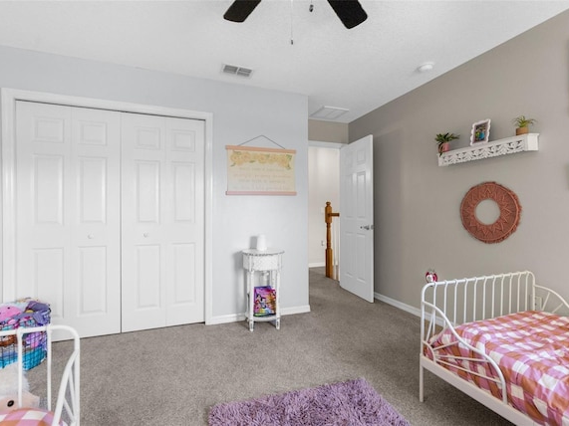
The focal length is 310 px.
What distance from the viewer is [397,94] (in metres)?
3.50

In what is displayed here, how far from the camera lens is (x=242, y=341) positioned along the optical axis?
273 centimetres

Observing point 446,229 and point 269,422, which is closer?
point 269,422

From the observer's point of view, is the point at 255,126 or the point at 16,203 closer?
the point at 16,203

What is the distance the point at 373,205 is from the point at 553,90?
81.8 inches

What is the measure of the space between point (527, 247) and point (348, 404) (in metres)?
1.75

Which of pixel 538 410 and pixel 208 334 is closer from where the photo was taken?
pixel 538 410

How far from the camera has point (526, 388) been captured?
131 centimetres

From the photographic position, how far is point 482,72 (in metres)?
2.62

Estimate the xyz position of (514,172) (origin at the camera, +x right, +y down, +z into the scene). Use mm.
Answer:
(1778, -311, 2381)

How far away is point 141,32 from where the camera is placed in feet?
7.82

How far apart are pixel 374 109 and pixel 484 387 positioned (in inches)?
130

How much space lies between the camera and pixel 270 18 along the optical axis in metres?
2.19

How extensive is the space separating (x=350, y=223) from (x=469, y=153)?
185 centimetres

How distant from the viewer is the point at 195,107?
312 cm

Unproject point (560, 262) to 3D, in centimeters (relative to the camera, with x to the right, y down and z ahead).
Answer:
(188, 34, 210)

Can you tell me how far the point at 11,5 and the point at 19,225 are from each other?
5.29 ft

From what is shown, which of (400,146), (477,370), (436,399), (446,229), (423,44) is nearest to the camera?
(477,370)

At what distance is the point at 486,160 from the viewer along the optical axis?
259cm

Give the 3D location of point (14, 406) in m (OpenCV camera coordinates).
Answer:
(-0.97, 0.70, 1.16)

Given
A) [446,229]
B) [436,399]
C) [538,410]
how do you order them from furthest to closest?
1. [446,229]
2. [436,399]
3. [538,410]

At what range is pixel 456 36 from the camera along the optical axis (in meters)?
2.35

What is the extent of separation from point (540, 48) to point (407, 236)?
199cm
